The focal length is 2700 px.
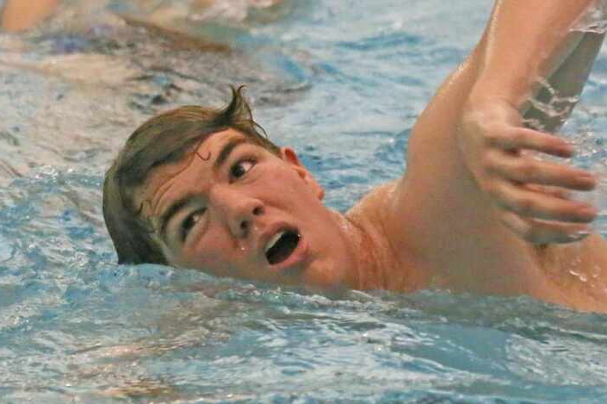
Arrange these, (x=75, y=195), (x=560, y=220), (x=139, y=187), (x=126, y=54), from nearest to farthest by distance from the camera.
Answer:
(x=560, y=220), (x=139, y=187), (x=75, y=195), (x=126, y=54)

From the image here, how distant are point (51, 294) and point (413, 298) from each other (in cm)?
87

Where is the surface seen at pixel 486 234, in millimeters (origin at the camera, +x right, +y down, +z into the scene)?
(321, 57, 4717)

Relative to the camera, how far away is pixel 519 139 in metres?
3.62

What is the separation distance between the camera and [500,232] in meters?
4.71

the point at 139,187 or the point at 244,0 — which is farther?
the point at 244,0

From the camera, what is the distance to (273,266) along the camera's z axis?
4837 mm

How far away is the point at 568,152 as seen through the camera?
352 cm

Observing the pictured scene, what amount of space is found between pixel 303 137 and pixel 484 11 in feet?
8.28

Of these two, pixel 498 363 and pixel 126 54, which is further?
pixel 126 54

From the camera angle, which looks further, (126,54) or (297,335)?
(126,54)

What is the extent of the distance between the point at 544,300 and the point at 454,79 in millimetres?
560

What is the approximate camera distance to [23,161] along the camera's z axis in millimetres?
7217

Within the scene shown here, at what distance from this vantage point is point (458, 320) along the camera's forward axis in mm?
4748

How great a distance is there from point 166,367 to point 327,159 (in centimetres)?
323

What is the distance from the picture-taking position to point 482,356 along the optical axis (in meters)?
4.42

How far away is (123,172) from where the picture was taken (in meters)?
5.22

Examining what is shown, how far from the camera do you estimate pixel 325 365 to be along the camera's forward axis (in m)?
4.41

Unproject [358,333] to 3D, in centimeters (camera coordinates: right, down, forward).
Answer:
(10, 23, 467)

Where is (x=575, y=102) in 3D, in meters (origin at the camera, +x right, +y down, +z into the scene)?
(0.46, -0.17, 4.54)

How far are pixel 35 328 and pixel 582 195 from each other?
105 centimetres

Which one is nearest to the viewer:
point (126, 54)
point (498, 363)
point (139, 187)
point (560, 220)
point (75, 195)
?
point (560, 220)

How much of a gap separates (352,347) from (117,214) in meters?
0.91
